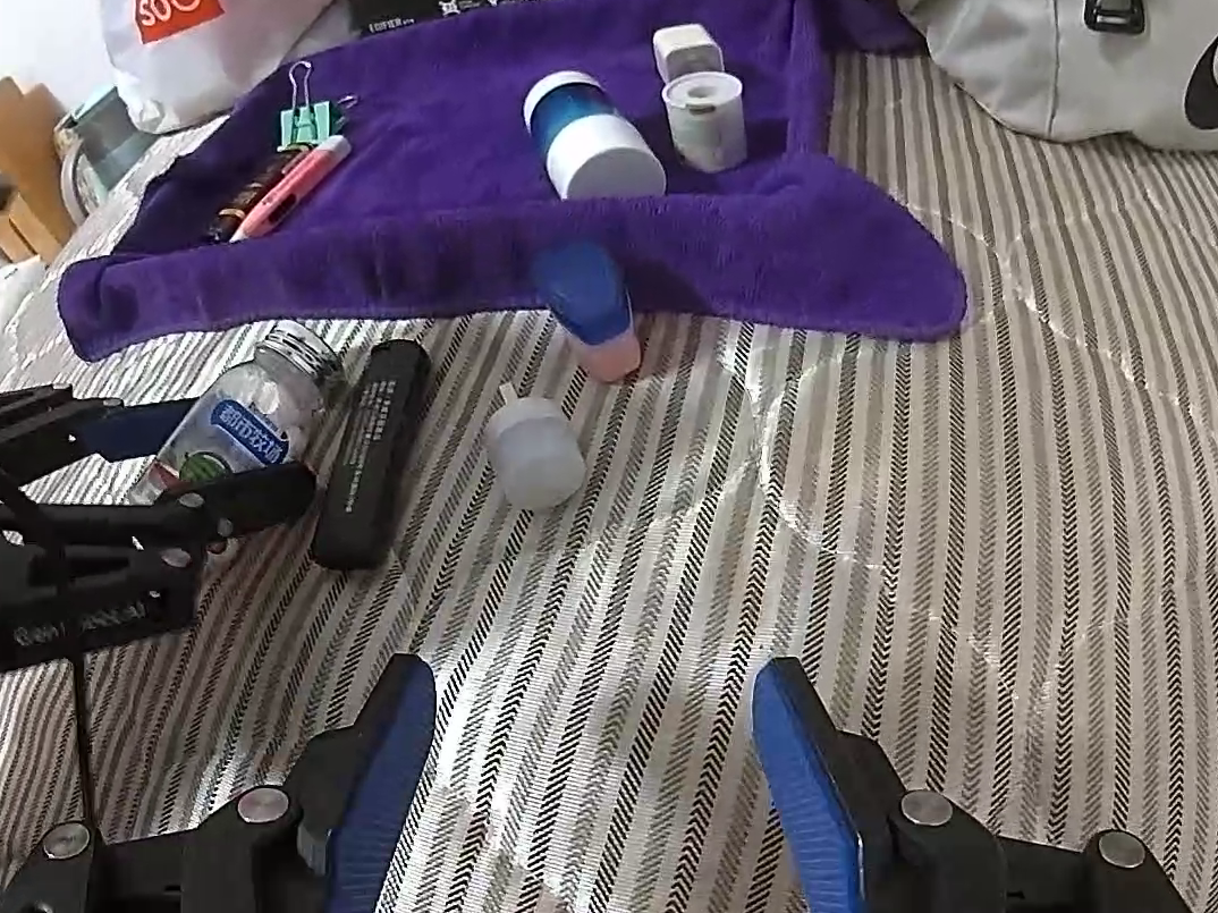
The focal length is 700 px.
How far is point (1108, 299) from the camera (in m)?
0.179
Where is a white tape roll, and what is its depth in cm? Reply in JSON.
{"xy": [703, 106], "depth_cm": 21.8}
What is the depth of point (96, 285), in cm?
27.2
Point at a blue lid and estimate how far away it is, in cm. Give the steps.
Location: (577, 280)
Endpoints: (548, 305), (622, 281)
Span in the image = sqrt((622 - 548)^2 + (305 - 281)^2) = 78 px
Physical span: about 2.1 cm
Distance from the camera = focal length * physical span / span in the image = 700 * 2.1 / 78 = 18.8 cm
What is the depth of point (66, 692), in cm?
19.2
